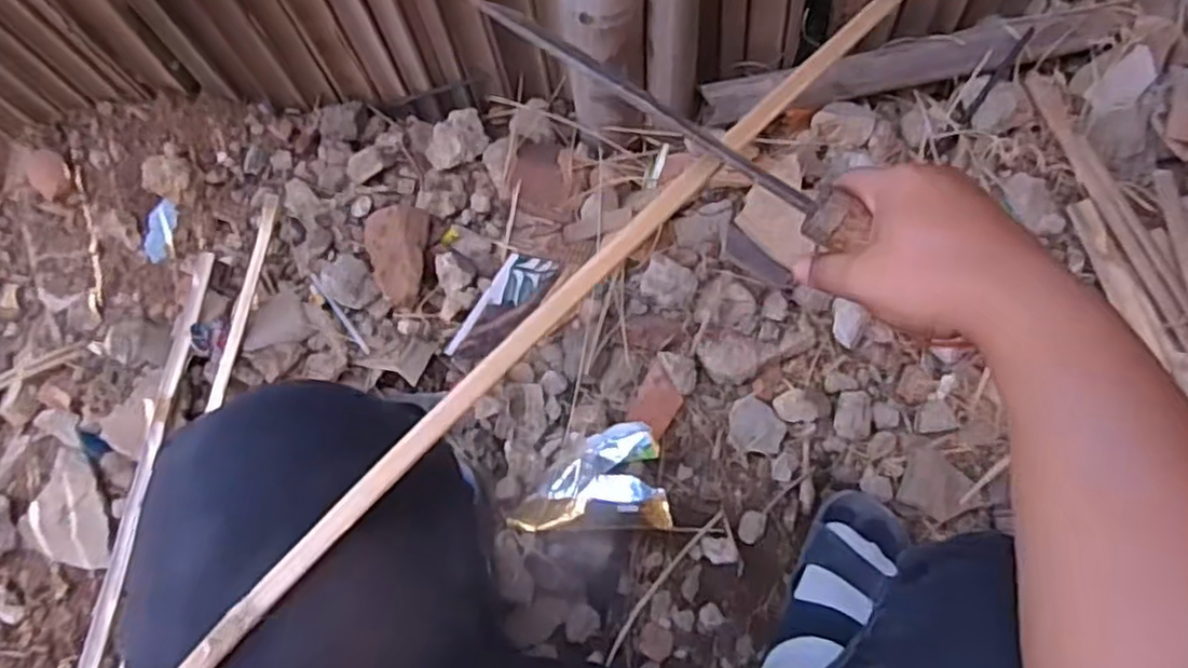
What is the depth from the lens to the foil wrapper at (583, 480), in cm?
73.5
